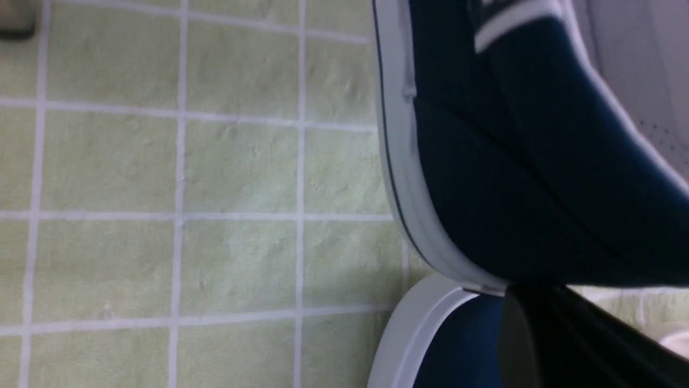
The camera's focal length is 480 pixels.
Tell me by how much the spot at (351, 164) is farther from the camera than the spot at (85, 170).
3.6 cm
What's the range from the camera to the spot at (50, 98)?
17.6 cm
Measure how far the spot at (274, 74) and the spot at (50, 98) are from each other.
8.3 cm
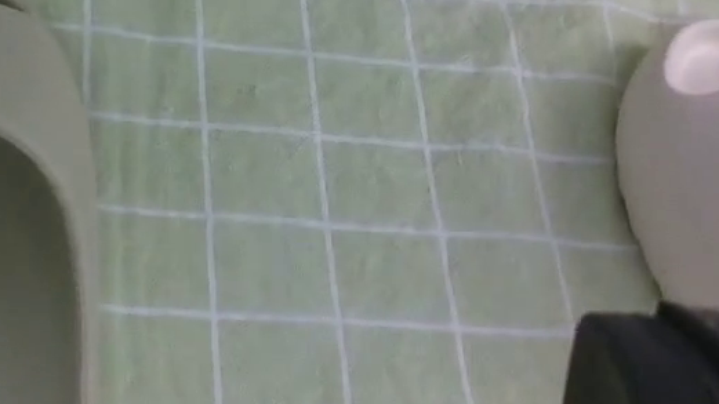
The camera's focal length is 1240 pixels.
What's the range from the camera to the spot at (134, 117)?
47.8 cm
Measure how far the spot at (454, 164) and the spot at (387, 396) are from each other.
10.9 cm
